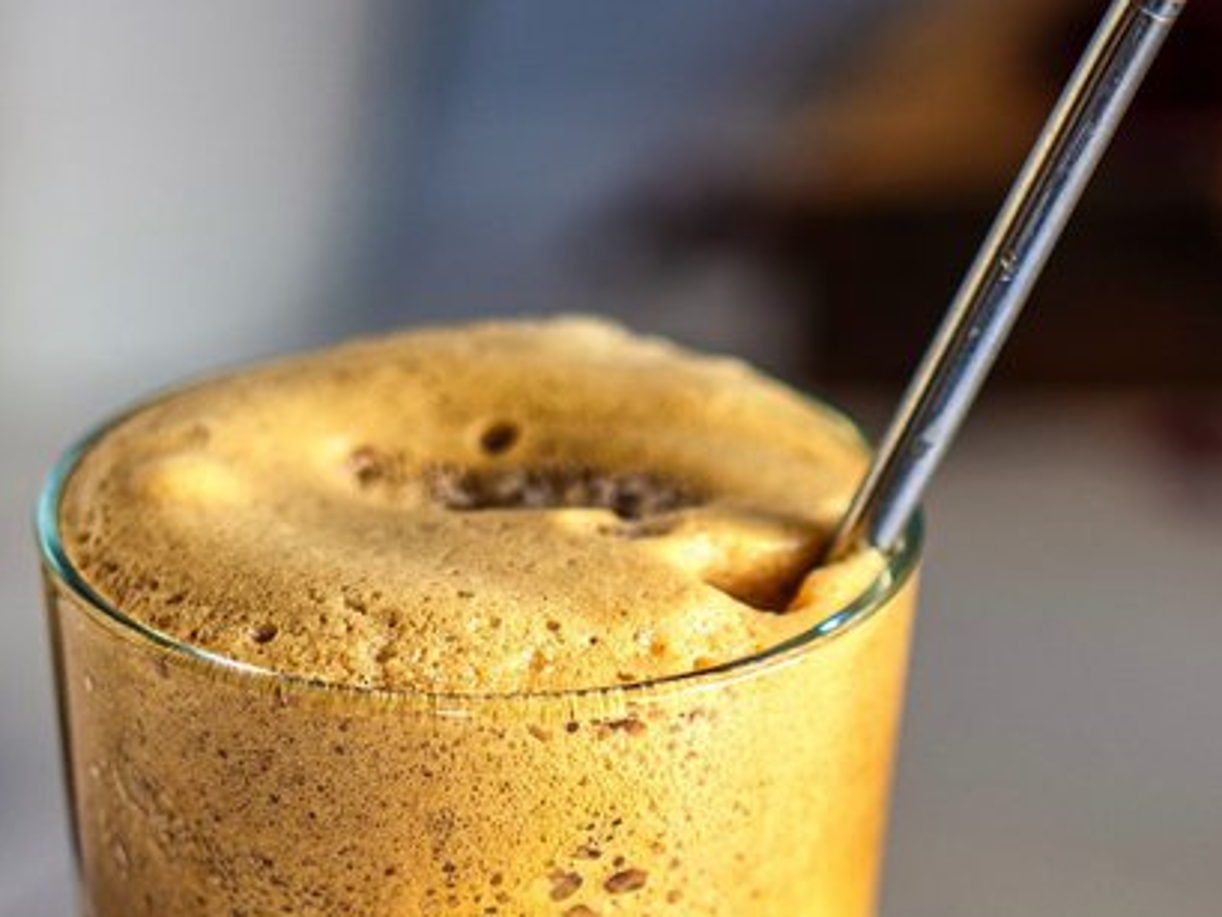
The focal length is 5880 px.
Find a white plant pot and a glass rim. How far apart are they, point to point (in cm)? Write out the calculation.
White plant pot: pixel (103, 16), depth: about 88.8 cm
Glass rim: pixel (443, 694), depth: about 51.2 cm
Offset in the image plane: about 12.5 cm
Depth offset = 88.8 - 51.2 = 37.6 cm
Total distance = sqrt(offset in the image plane^2 + depth offset^2) = sqrt(12.5^2 + 37.6^2) = 39.6 cm
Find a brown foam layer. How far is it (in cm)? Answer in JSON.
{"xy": [470, 512], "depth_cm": 53.7}
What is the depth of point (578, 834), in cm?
51.9
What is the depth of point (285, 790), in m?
0.520
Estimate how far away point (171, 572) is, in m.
0.529
